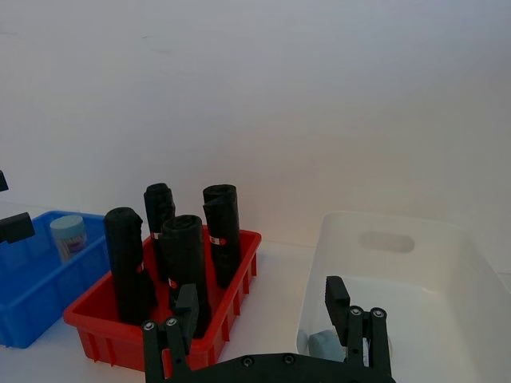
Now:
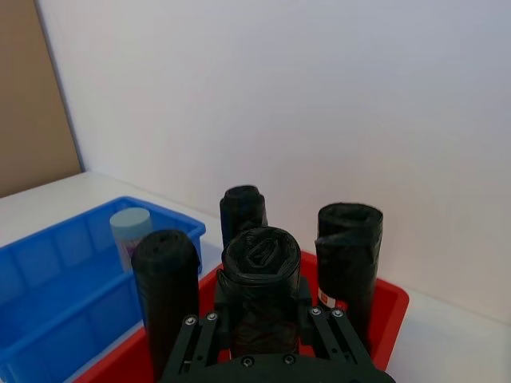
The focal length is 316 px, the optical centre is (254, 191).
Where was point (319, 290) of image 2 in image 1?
[210, 236]
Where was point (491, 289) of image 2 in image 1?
[309, 230]
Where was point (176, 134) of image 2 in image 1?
[89, 157]
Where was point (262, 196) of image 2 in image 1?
[169, 189]
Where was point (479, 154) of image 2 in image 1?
[288, 154]
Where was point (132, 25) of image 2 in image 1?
[41, 72]
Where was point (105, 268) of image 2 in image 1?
[44, 268]
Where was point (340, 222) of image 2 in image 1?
[214, 193]
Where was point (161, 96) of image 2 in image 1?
[73, 128]
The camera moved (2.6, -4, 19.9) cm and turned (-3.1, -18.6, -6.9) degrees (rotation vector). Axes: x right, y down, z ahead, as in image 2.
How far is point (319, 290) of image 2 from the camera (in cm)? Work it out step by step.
In image 1: (210, 236)
Lens distortion: small
Without the rotation = (210, 236) rotated by (3.1, 18.6, 6.9) degrees = (309, 219)
Disparity in y = 219 - 290 = -71 px
Pixels from centre = 219 - 191 = 28 px
Depth = (focal length · move down - pixels from centre · move ahead) / disparity = (316 · (-4) - 28 · 19.9) / (-71) = (-1264 - 557.2) / (-71) = -1821.2 / (-71) = 25.7 cm
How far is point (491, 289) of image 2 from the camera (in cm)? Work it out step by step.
In image 1: (309, 230)
Lens distortion: small
Without the rotation = (309, 230) rotated by (3.1, 18.6, 6.9) degrees = (419, 230)
Disparity in x = 419 - 491 = -72 px
Pixels from centre = 419 - 254 = 165 px
Depth = (focal length · move right - pixels from centre · move ahead) / disparity = (316 · 2.6 - 165 · 19.9) / (-72) = (821.6 - 3283.5) / (-72) = -2461.9 / (-72) = 34.2 cm
